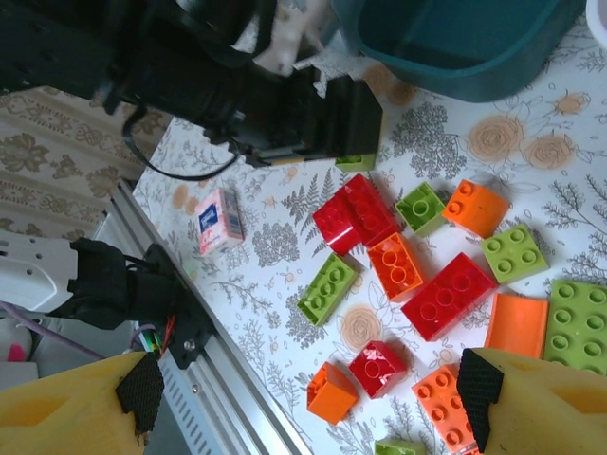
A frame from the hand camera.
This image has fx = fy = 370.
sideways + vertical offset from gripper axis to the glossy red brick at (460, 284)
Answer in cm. Move the gripper 11.0 cm to the right and 7.7 cm down.
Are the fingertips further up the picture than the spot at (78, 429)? Yes.
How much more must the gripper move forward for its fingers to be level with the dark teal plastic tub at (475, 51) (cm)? Still 28.5 cm.
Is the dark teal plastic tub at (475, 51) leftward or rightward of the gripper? Confirmed: right.
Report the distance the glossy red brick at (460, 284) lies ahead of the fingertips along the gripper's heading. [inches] That'd be 6.0 in.
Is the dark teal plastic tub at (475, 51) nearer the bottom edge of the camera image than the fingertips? No.
